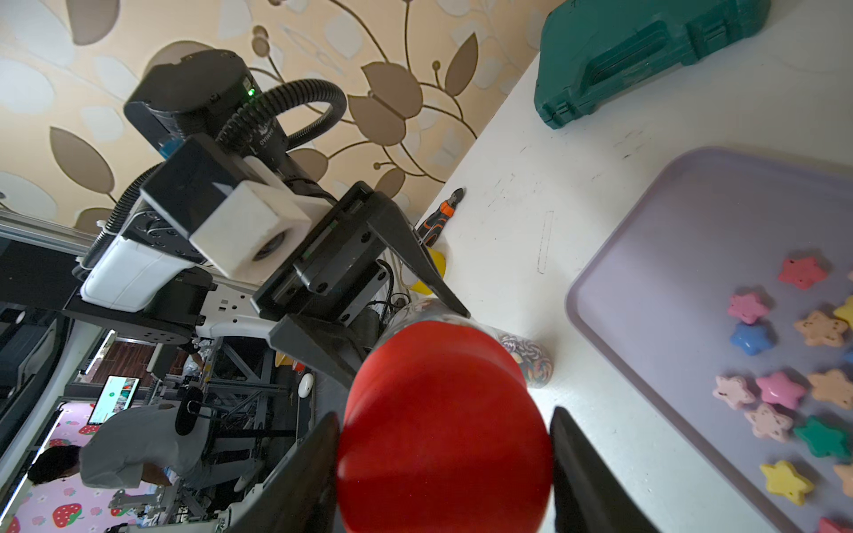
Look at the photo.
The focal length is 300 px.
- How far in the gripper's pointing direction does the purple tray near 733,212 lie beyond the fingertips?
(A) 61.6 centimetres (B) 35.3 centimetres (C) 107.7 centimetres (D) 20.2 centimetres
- D
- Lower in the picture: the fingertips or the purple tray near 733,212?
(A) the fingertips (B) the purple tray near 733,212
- A
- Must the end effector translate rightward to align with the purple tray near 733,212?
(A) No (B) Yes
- B
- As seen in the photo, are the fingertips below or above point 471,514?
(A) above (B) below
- A
